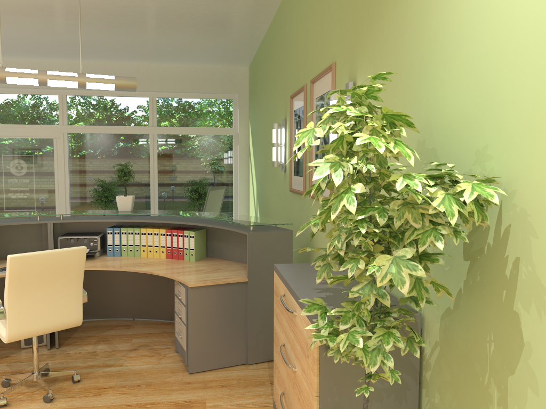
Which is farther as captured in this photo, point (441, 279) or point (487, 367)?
point (441, 279)

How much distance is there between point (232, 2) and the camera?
551 centimetres

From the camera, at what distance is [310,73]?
4.06 m

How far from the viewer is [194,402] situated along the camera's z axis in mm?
3210

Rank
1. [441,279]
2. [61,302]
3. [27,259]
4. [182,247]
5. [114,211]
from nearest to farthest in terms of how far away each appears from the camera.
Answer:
[441,279]
[27,259]
[61,302]
[182,247]
[114,211]

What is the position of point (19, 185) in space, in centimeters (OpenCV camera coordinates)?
(-474, -36, 885)

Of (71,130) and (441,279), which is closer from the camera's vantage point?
(441,279)

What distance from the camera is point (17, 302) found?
3.03 meters

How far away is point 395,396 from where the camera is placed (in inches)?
79.9

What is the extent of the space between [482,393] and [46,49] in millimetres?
8261

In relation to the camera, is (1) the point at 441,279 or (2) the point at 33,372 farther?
(2) the point at 33,372

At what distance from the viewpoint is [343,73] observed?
3.13 metres

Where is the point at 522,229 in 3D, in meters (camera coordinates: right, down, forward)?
(0.74, 0.07, 1.40)

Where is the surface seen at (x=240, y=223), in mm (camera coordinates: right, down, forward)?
(-266, 158, 3842)

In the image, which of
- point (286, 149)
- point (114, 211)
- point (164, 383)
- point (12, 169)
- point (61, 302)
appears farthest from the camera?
point (12, 169)

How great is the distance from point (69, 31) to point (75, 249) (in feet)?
15.6

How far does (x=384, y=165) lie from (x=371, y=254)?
0.30 meters

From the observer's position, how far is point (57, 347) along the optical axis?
412 centimetres

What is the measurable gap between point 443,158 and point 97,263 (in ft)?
11.2

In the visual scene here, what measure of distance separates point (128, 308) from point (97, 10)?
365cm

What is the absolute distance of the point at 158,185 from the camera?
923 cm

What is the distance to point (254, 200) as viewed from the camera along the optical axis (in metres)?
8.46

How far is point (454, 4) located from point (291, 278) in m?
1.58
